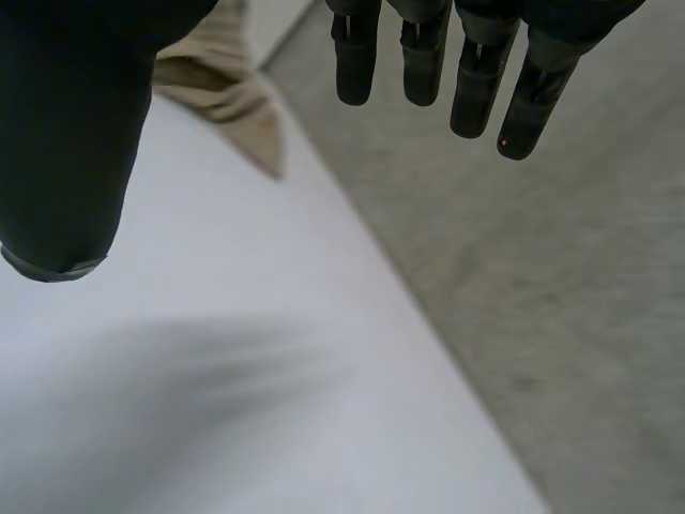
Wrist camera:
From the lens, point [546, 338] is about 56 cm away.
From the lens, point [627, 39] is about 54 cm away.
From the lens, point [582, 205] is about 55 cm away.
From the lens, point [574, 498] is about 53 cm away.
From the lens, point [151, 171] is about 38 cm away.
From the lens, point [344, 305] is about 49 cm away.
